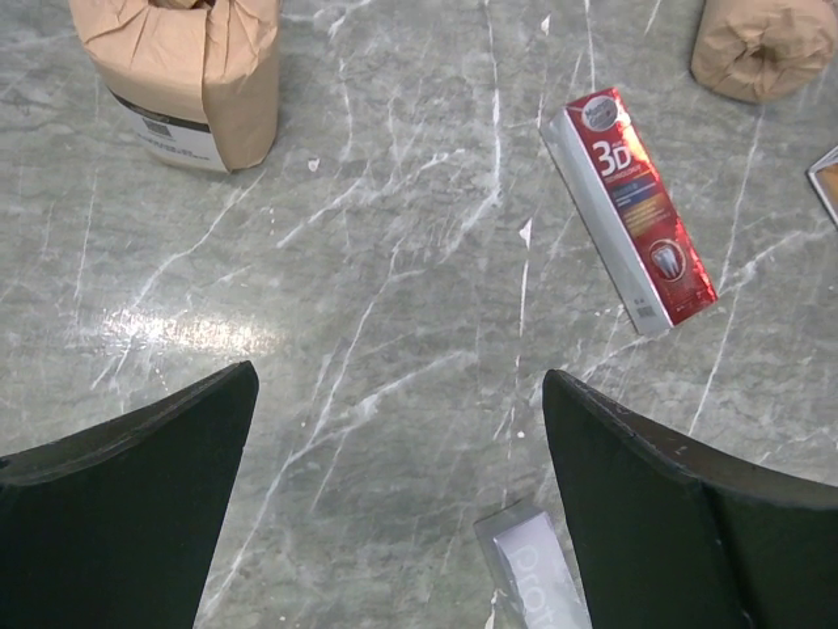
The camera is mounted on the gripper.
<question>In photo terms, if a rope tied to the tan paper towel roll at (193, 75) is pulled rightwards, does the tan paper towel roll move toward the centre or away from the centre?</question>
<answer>toward the centre</answer>
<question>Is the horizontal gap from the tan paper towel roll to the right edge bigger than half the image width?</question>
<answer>yes</answer>
